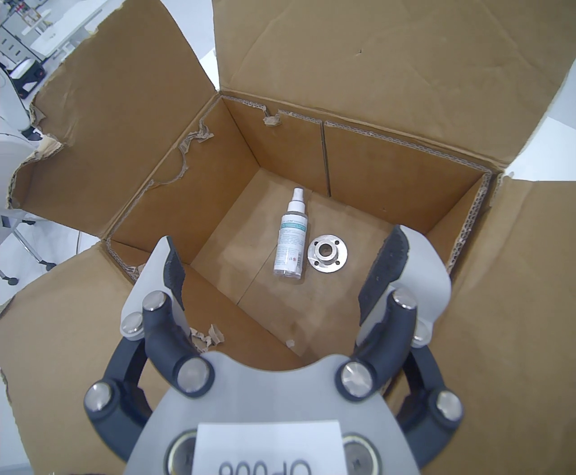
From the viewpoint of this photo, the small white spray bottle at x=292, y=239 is 30.3 centimetres away.
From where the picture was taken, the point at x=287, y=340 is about 29.0 centimetres away.
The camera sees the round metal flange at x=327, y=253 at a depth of 31.6 centimetres.
